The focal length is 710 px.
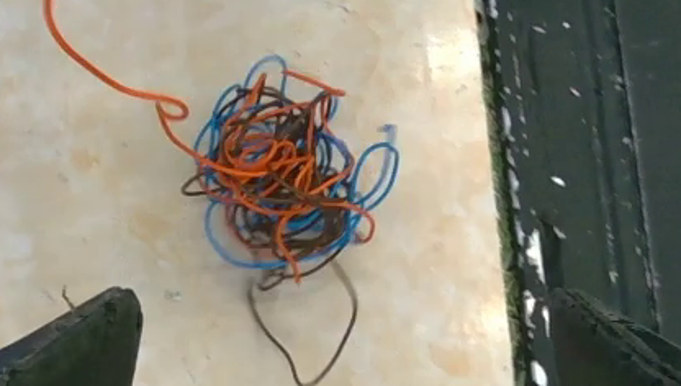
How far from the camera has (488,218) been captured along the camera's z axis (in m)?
0.351

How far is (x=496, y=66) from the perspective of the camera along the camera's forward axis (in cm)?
36.3

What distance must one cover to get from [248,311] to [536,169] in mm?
160

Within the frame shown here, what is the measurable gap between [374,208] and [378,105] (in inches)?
2.09

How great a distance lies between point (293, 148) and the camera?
1.133 ft

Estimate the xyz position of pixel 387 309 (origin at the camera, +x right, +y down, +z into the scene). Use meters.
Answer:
(0.023, 0.058, 0.348)

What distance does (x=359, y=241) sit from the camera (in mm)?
353

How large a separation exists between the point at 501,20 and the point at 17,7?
257mm

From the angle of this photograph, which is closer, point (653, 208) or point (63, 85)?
point (653, 208)

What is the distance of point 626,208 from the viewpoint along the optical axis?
34.5 cm

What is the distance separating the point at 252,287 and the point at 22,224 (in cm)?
12.5

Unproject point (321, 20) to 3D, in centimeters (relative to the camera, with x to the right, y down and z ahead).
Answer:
(-1.0, -8.9, 37.1)

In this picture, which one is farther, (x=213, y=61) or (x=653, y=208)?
(x=213, y=61)

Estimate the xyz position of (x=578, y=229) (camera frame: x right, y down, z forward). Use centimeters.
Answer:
(11.7, 1.8, 34.6)

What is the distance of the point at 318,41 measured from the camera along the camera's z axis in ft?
1.213

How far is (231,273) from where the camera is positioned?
1.164 feet

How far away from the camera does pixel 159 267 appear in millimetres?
357

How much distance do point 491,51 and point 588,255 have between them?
0.377ft

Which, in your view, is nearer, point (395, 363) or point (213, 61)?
point (395, 363)

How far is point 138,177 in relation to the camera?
0.365m

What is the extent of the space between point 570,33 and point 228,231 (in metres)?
0.200
